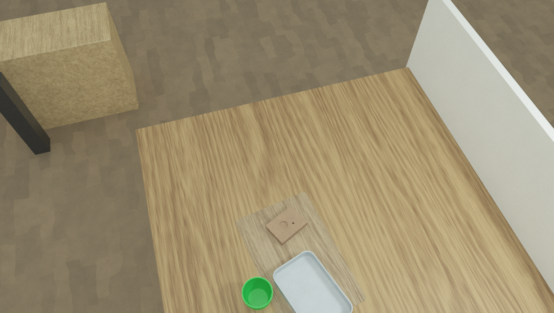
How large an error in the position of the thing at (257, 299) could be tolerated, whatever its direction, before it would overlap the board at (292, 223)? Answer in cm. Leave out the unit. 11
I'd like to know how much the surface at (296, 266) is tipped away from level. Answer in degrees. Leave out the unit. 1
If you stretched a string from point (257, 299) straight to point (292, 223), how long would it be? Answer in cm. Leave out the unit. 21
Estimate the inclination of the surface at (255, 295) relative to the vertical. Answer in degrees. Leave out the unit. 90
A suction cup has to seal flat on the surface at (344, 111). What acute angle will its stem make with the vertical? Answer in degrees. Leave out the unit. 0
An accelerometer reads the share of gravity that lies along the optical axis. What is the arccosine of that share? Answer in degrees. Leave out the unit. 33
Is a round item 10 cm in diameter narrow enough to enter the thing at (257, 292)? No
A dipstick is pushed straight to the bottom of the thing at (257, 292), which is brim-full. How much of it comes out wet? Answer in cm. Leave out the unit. 5
